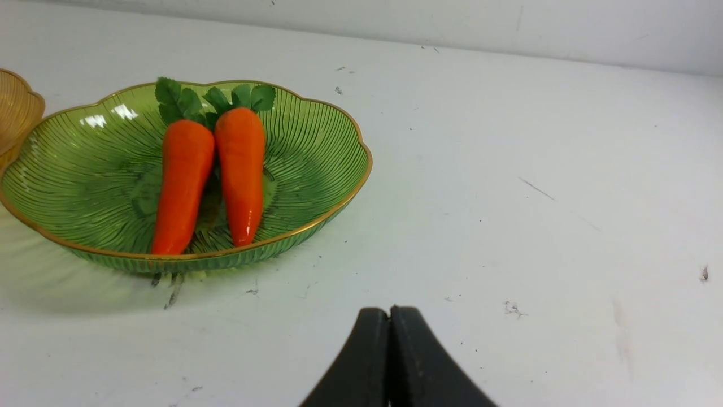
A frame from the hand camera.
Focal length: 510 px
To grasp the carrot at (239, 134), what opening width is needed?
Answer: Approximately 1.2 inches.
